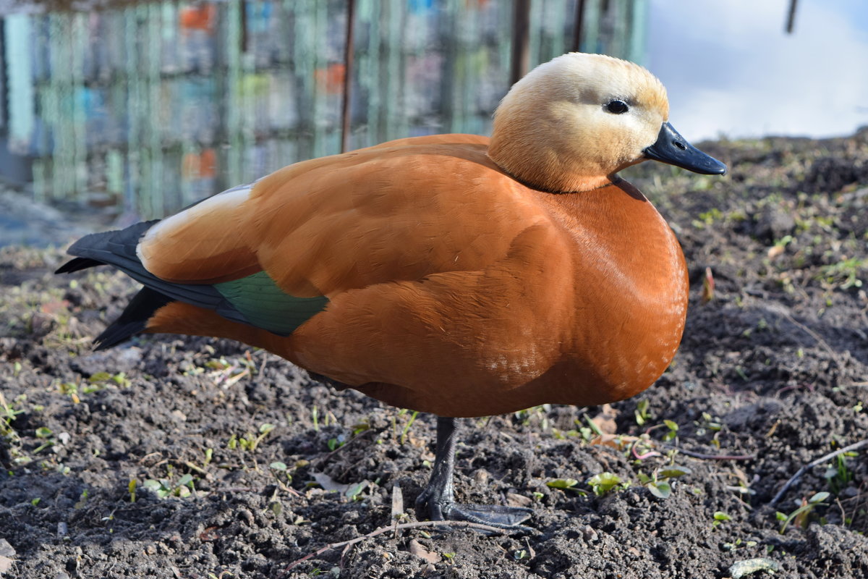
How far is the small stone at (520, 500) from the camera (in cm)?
286.3
